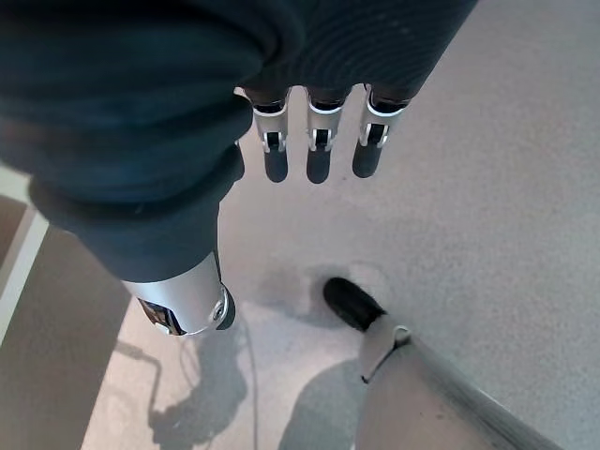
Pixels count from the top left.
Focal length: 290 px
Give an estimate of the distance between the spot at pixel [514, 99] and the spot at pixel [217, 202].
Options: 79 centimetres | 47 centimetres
79 centimetres
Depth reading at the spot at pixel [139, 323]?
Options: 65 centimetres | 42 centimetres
65 centimetres
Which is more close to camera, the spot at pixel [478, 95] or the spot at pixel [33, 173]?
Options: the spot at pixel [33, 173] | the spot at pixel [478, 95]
the spot at pixel [33, 173]
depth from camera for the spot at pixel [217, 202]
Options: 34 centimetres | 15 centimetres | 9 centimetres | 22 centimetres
9 centimetres
